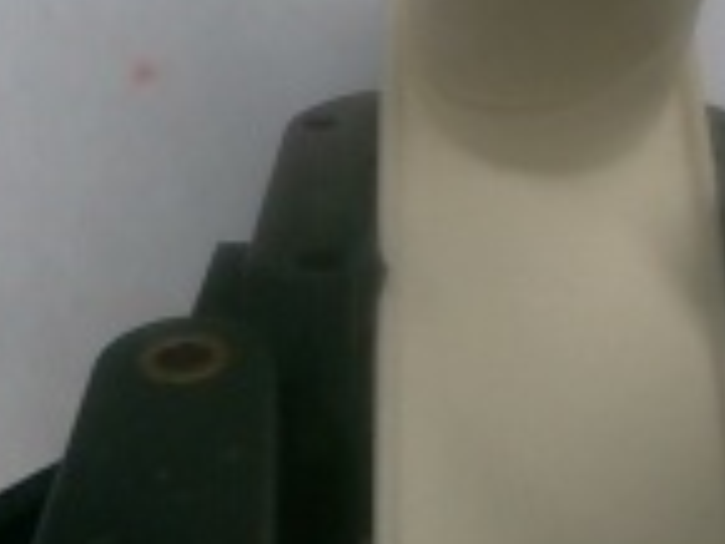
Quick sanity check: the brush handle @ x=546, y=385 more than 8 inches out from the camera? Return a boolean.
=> false
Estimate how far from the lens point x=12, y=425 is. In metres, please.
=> 0.165 metres
